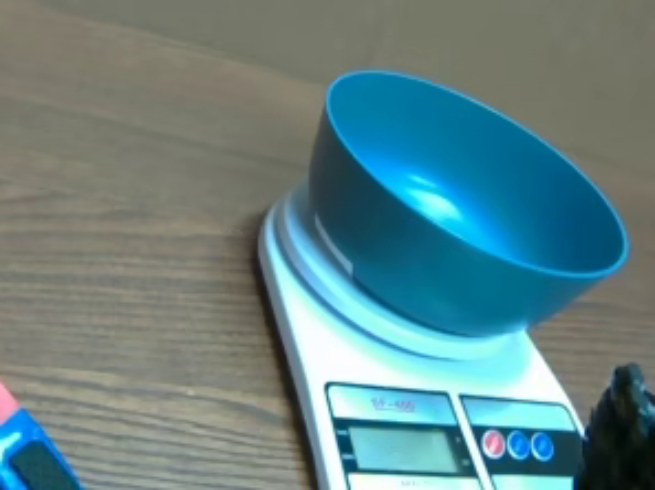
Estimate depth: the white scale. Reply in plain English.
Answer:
Somewhere near 322 mm.
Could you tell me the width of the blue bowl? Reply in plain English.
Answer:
137 mm wide.
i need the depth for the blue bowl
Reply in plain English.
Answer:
I'd estimate 309 mm.
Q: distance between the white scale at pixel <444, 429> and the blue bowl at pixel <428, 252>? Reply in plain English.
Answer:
It comes to 83 mm.
